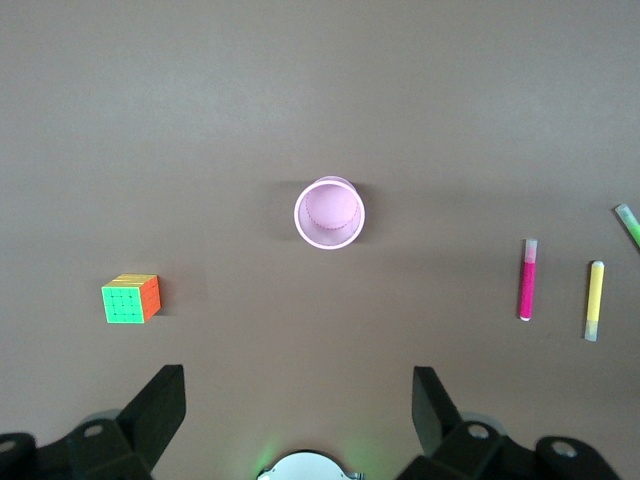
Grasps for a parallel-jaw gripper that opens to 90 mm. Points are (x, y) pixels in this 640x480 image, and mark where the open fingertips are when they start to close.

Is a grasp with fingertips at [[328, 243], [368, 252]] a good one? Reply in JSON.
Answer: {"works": false, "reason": "finger_hits_object"}

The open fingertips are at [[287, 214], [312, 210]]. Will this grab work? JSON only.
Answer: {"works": true}

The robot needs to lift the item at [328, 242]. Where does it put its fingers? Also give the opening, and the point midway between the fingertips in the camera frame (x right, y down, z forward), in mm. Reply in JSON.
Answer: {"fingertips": [[349, 214], [370, 218]], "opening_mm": 28, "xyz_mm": [50, -37, 524]}

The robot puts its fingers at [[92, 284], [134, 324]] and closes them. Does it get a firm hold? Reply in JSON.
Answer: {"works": false, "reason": "slips"}

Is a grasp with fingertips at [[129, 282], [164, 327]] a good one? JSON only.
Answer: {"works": false, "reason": "finger_hits_object"}

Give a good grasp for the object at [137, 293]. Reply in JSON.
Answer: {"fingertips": [[114, 276], [153, 318]]}

